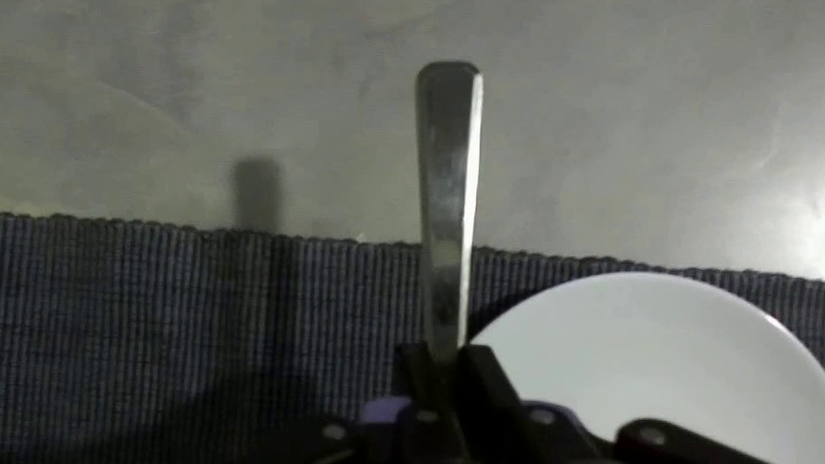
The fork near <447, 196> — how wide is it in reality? 1.3 cm
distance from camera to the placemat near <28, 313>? 21.8 cm
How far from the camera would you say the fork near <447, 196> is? 16.3 cm
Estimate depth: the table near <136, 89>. 22.4 cm
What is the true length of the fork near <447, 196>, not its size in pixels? 7.5 cm
